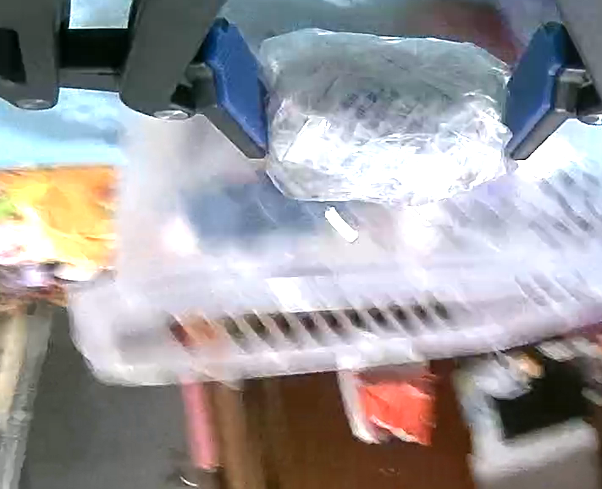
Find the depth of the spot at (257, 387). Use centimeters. It's about 253 cm away.
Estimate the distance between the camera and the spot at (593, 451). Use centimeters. It's about 312 cm away.
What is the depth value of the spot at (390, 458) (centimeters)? It's roughly 238 cm from the lens.
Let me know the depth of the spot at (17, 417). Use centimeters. Approximately 169 cm.
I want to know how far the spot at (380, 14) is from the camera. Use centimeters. Estimated at 27 cm.
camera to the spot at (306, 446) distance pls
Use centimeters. 231 cm or so.
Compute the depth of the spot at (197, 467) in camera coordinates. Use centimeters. The depth is 249 cm.
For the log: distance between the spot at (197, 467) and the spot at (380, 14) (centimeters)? 249 cm
